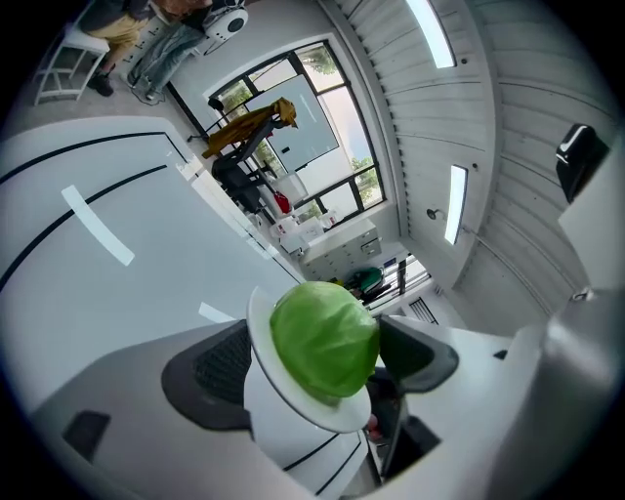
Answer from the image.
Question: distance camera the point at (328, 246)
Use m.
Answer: 3.164 metres

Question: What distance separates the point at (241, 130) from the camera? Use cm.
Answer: 95.2 centimetres

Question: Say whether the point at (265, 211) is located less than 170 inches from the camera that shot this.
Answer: yes

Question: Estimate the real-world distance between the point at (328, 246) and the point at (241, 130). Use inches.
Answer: 100.9 inches

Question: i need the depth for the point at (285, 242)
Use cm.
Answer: 272.2 centimetres

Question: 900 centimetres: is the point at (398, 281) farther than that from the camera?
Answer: no

